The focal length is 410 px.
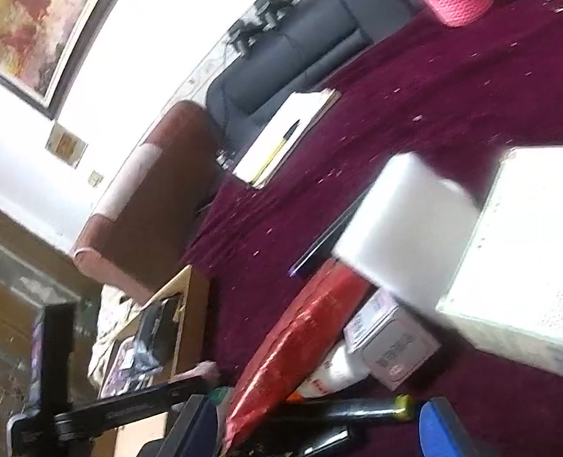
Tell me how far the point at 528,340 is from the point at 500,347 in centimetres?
3.2

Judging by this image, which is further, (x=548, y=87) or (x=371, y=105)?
(x=371, y=105)

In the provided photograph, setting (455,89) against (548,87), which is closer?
(548,87)

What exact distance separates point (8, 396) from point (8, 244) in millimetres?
1250

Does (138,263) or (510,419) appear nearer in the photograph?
(510,419)

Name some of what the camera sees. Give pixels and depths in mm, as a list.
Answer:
- dark pens (322,436): 214 mm

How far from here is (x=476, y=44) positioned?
0.383 metres

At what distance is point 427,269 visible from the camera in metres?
0.202

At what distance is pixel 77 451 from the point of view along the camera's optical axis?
9.15 inches

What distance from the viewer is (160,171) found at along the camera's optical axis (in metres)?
1.696

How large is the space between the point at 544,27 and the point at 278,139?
1.450 ft

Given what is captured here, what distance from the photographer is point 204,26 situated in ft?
5.619

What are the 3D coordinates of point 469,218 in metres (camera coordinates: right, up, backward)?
(0.104, 0.008, -0.210)

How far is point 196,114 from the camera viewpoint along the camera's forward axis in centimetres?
196.6

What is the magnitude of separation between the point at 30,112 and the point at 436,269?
2799 mm

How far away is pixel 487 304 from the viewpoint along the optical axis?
0.496ft

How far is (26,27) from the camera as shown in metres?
1.770

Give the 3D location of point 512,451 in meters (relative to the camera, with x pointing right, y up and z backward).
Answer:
(0.101, -0.094, -0.136)
